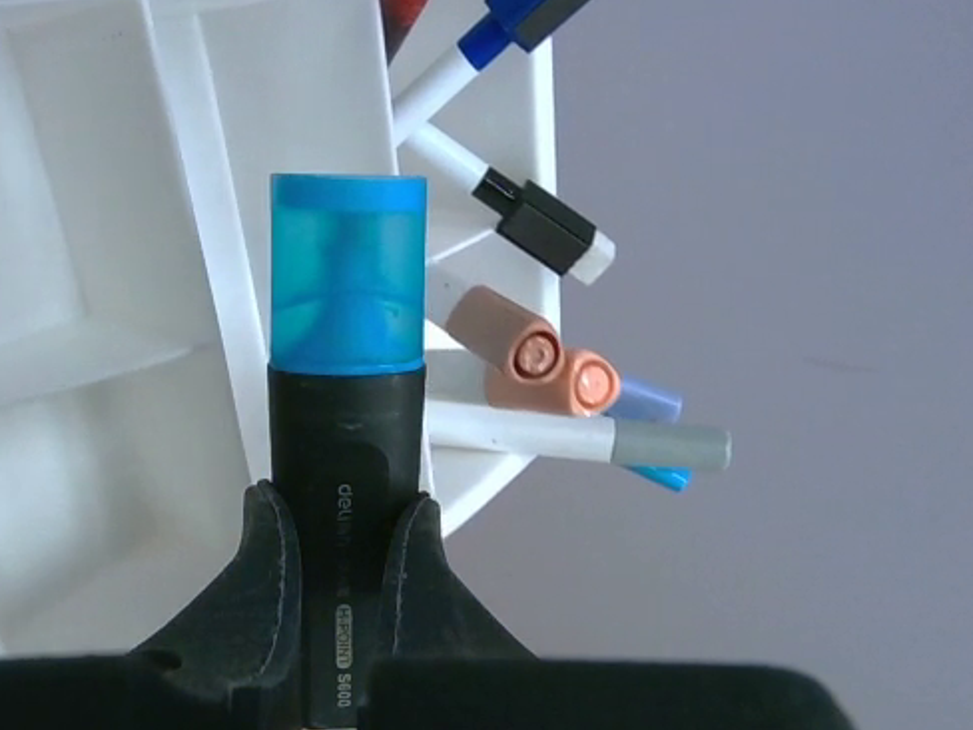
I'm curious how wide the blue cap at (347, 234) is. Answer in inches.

1.0 inches.

